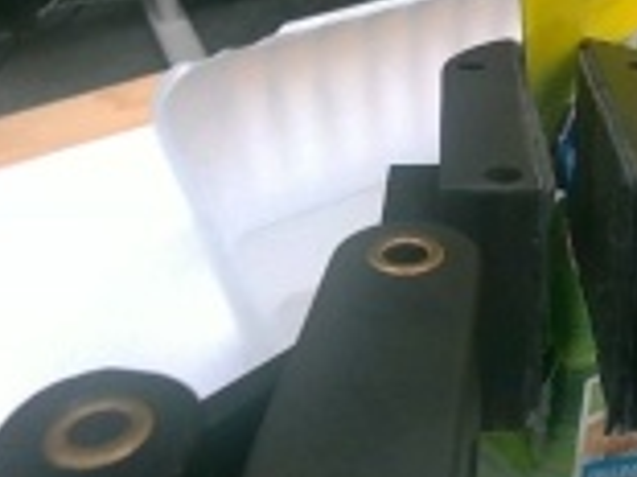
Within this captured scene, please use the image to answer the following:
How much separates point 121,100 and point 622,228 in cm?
37.6

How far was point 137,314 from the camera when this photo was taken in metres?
0.311

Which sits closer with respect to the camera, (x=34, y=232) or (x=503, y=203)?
(x=503, y=203)

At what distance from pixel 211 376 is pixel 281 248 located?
0.060 metres

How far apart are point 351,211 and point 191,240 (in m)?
0.100

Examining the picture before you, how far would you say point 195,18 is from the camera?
5.789 feet

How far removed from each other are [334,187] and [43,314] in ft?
0.355

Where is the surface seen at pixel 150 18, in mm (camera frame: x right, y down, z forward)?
(-313, -421, 1753)

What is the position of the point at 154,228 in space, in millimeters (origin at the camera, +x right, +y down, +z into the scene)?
(-58, -5, 342)

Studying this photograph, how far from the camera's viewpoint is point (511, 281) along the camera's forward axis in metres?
0.081

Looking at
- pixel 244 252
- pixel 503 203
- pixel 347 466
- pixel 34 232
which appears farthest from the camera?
pixel 34 232

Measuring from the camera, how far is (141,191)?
1.179 ft

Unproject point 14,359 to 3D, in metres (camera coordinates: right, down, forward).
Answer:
(-0.091, 0.036, 0.303)

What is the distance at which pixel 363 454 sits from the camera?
5.7cm

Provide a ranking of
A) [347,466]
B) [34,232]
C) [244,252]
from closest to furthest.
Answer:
[347,466] → [244,252] → [34,232]

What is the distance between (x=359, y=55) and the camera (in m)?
0.259

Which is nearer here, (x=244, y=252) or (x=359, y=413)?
(x=359, y=413)

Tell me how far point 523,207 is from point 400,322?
0.060 feet

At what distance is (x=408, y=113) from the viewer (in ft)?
0.903

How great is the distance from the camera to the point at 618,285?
77 millimetres

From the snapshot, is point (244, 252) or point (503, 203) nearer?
point (503, 203)

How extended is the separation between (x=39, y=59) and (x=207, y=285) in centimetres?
154.7

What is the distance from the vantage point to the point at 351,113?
0.267 metres
